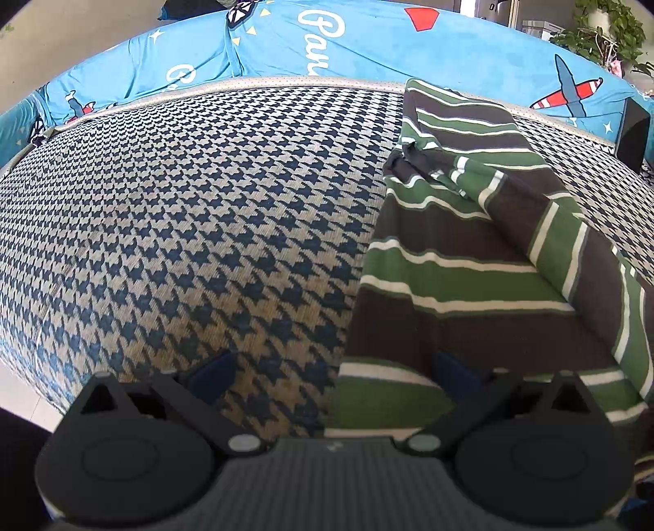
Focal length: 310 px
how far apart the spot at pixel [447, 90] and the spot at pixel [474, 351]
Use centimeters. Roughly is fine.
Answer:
Estimated: 39 centimeters.
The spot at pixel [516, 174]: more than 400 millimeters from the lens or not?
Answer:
no
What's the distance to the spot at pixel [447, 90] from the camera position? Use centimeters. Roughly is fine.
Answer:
35 centimeters or so.
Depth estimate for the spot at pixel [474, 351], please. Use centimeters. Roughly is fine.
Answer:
It's roughly 14 centimeters from the lens.
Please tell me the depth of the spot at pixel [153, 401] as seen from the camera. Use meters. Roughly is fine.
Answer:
0.07 meters from the camera.
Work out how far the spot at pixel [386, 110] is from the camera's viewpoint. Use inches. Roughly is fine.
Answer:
I'd say 14 inches.
